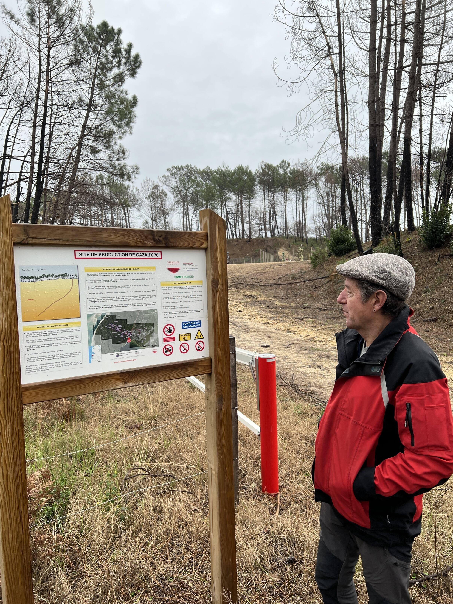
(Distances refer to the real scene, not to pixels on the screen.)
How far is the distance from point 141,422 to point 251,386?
217 centimetres

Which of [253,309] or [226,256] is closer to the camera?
[226,256]

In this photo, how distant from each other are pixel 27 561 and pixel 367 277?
1.89 metres

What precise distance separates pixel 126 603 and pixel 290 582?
963 mm

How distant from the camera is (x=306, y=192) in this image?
64.2 metres

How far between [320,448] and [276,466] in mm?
1565

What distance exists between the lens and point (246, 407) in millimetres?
5013

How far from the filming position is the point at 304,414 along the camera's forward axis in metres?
4.86

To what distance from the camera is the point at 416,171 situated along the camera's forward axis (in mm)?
23944

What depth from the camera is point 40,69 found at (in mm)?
9650

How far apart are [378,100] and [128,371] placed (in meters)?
14.9

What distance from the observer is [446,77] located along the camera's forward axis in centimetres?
1547

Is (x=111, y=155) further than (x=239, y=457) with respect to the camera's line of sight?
Yes

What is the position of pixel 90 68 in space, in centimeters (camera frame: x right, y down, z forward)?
(-424, -732, 1232)

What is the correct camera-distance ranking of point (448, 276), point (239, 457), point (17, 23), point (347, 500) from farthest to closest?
1. point (448, 276)
2. point (17, 23)
3. point (239, 457)
4. point (347, 500)

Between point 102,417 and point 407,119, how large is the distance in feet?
47.1

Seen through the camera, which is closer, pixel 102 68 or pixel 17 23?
pixel 17 23

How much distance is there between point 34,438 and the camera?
4004 millimetres

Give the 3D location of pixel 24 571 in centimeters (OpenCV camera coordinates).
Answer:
(-84, 113, 165)

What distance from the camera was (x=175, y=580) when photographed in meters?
2.43

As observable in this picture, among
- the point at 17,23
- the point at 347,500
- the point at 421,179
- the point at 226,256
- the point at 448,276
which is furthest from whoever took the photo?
the point at 421,179

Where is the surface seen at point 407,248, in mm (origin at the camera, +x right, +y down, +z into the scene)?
(6566, -1930, 14284)

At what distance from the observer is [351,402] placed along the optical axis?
5.57 feet
